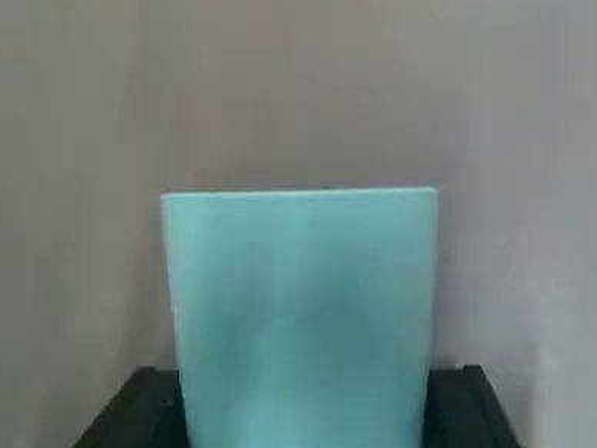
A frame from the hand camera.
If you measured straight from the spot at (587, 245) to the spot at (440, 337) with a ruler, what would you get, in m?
It's about 0.054 meters.
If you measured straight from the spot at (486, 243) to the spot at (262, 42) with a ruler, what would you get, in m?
It's about 0.102 meters.
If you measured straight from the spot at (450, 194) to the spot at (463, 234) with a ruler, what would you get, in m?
It's about 0.013 meters.
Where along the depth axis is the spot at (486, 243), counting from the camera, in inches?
About 7.2 inches.
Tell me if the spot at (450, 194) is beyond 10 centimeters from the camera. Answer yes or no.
Yes.
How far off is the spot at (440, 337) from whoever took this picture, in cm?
18.2 centimeters, roughly.
